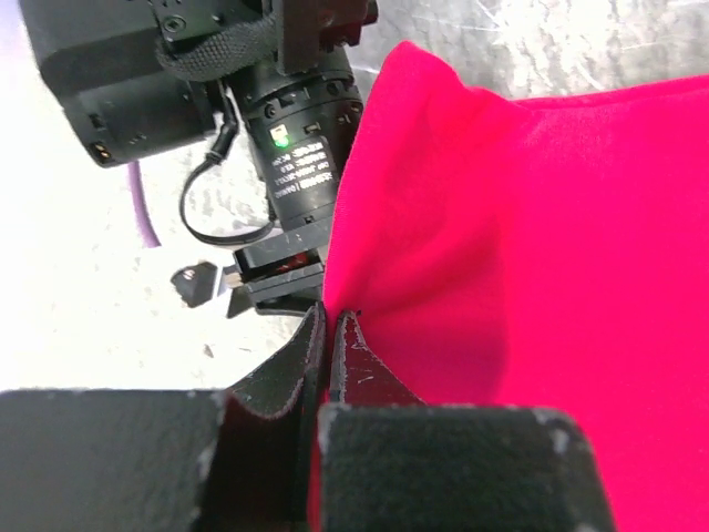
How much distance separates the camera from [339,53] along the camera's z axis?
0.620 feet

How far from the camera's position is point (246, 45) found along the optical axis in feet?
0.506

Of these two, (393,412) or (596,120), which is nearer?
(393,412)

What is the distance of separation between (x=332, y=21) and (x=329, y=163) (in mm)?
56

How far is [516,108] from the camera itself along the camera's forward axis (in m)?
0.195

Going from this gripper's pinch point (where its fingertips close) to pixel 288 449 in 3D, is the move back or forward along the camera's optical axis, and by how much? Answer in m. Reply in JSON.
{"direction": "back", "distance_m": 0.100}

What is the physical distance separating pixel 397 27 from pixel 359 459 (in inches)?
10.72

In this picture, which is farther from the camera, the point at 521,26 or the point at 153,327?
the point at 153,327

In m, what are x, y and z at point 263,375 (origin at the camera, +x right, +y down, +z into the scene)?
(-0.018, 0.022, 0.089)

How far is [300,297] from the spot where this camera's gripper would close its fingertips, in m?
0.066

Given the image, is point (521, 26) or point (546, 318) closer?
point (546, 318)

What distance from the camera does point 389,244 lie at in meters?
0.166

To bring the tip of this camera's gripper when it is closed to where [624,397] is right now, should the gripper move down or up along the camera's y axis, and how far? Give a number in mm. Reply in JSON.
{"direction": "down", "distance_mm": 35}

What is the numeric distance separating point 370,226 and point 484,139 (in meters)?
0.077

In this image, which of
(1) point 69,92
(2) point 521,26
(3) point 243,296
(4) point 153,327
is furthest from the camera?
(4) point 153,327

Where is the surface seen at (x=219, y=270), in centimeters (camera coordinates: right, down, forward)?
(-7.4, 0.1, 24.2)

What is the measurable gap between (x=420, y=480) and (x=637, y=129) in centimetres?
20.8

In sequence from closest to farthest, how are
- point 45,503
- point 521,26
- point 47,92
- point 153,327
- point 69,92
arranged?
point 45,503 → point 69,92 → point 521,26 → point 153,327 → point 47,92

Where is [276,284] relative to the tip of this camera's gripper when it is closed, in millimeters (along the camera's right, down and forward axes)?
(-29, -11, 49)

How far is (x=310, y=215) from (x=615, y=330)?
0.450 ft

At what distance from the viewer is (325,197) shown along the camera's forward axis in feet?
0.599

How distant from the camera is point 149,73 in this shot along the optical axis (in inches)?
6.39

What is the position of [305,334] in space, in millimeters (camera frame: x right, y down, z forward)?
(-13, 18, 117)

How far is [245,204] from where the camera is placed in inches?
11.89

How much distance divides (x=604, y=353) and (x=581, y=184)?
0.073m

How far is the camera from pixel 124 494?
3.0cm

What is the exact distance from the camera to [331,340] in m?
0.119
